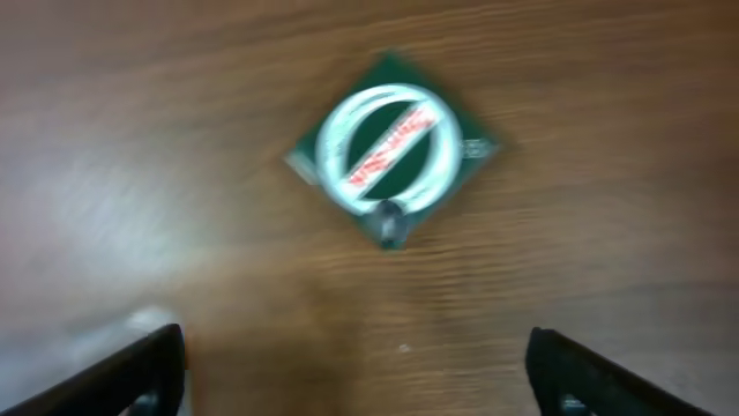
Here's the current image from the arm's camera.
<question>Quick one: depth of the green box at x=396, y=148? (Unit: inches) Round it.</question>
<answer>6 in</answer>
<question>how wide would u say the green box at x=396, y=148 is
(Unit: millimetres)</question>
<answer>64 mm</answer>
